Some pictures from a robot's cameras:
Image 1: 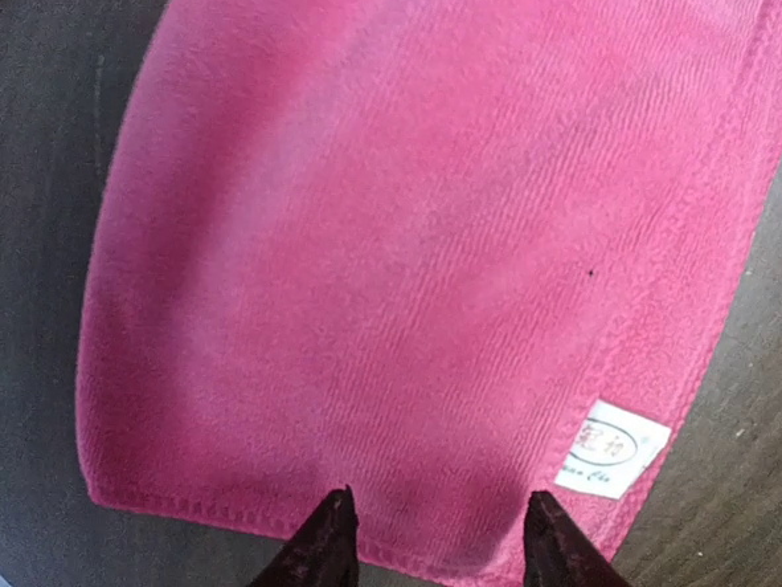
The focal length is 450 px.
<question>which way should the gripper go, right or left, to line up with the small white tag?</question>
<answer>right</answer>
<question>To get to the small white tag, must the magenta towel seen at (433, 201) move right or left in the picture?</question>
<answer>right</answer>
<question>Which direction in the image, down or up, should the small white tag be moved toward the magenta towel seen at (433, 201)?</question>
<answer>up</answer>
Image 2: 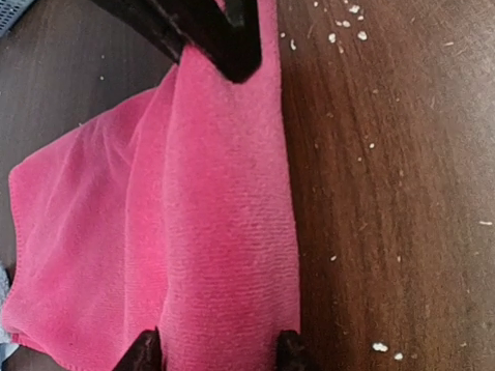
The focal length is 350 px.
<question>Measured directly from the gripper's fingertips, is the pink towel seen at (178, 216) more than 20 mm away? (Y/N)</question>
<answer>Y</answer>
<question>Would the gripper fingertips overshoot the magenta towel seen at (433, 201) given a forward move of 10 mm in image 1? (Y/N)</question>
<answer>N</answer>
